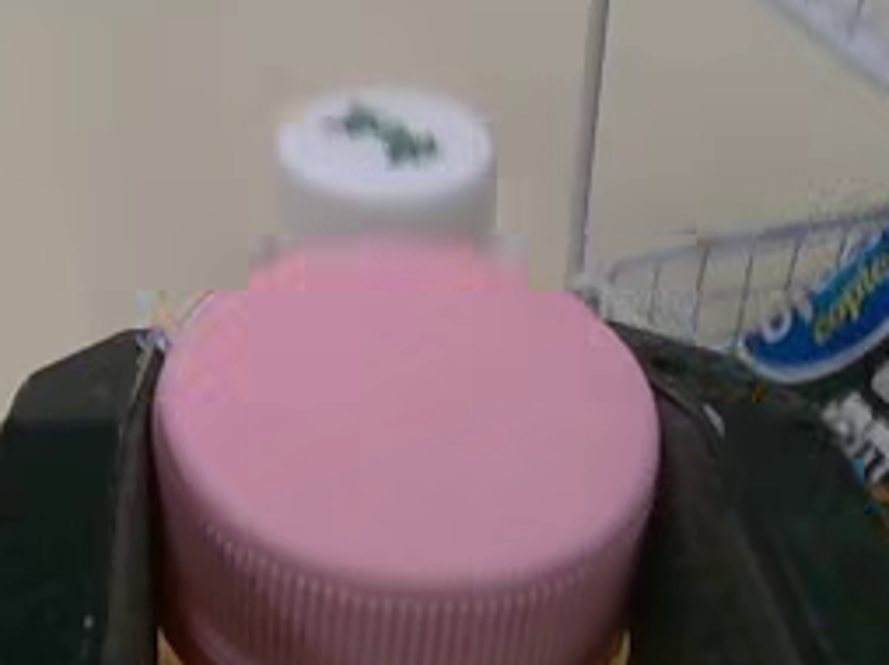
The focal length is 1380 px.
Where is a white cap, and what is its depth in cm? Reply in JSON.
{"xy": [376, 162], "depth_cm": 18.3}
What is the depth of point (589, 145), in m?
0.301
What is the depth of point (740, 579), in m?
0.068
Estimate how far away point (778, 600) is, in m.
0.064
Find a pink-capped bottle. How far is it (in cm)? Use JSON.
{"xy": [407, 446], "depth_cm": 7.8}
